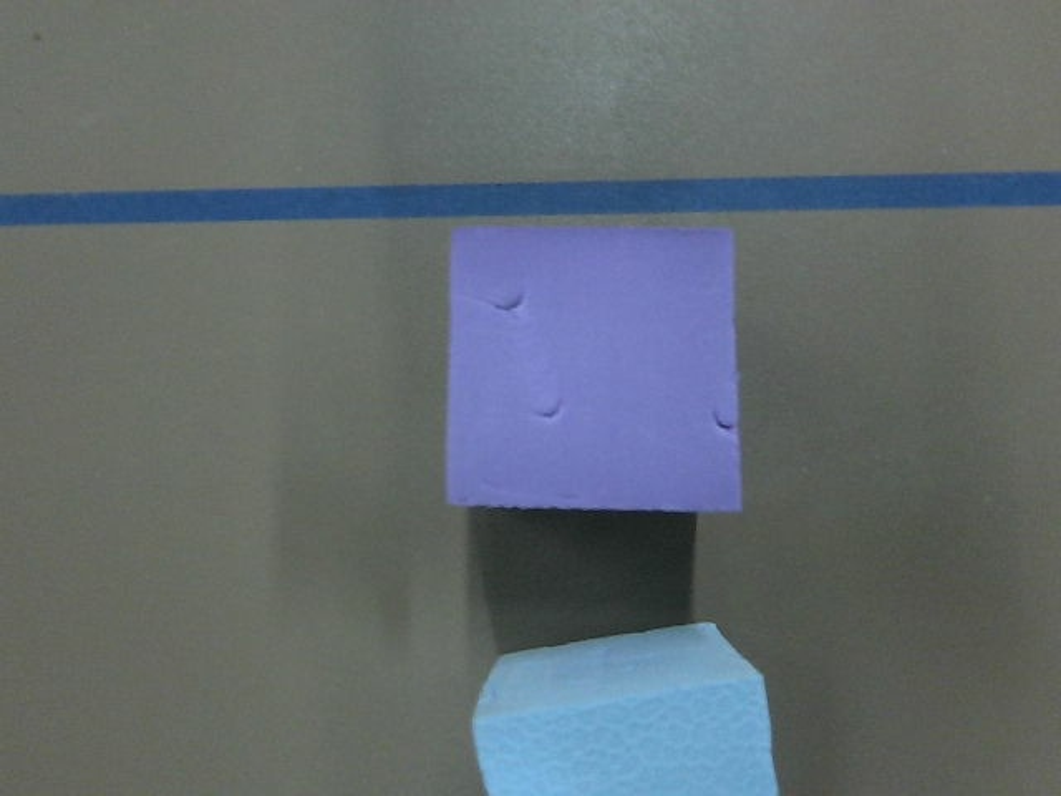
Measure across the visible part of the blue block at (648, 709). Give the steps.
True span ≈ 6.3 cm
Endpoints: (476, 709), (766, 709)
Span in the image = 766 − 476 = 290 px
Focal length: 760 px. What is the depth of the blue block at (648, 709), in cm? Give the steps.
Depth = focal length × true span ÷ span in the image = 760 × 6.3 ÷ 290 = 16.5 cm
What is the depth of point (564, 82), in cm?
25.6
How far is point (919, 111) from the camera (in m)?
0.24
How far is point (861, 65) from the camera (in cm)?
24.9
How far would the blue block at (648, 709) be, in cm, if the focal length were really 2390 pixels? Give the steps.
Depth = focal length × true span ÷ span in the image = 2390 × 6.3 ÷ 290 = 51.9 cm
